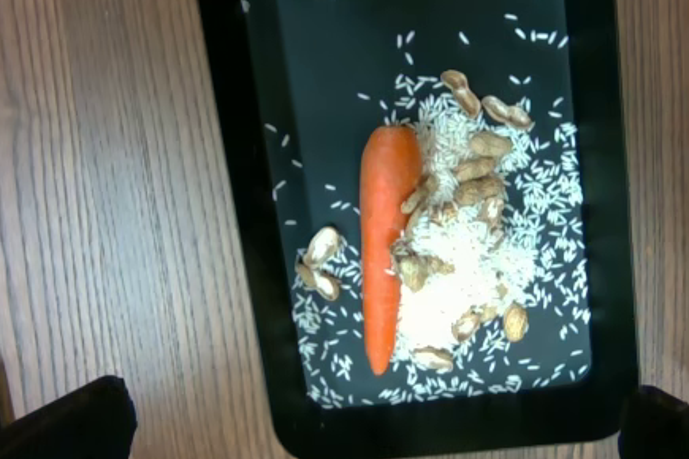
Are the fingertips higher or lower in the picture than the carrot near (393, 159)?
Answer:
lower
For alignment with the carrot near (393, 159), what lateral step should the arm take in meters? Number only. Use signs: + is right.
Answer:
0.008
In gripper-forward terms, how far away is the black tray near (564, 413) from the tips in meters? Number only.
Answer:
0.147
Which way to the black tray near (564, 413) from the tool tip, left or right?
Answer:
right
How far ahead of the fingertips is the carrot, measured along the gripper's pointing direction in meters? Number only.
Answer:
0.173
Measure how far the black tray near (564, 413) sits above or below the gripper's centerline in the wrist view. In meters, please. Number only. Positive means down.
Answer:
0.155
